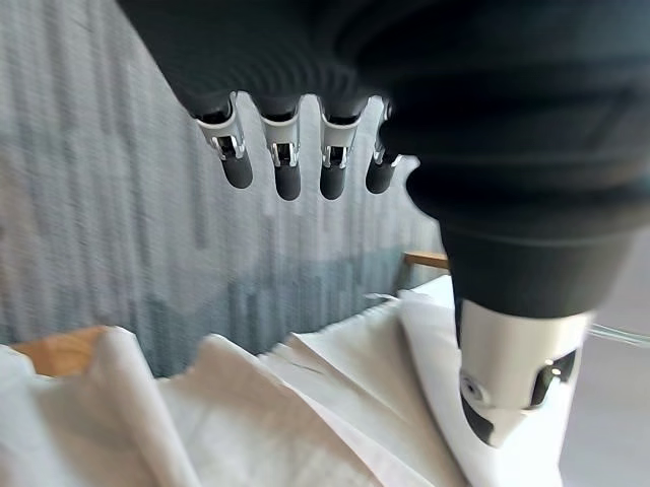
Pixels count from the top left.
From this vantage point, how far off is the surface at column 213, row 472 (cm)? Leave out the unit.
27.4

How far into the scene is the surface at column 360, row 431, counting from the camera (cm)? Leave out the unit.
31.4

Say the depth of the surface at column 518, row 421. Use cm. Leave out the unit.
7.8

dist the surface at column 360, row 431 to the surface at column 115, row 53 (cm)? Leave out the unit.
73.5

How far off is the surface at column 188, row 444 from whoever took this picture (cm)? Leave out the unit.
30.3

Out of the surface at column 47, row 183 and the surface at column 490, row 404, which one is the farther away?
surface at column 47, row 183

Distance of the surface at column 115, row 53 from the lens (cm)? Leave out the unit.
57.4

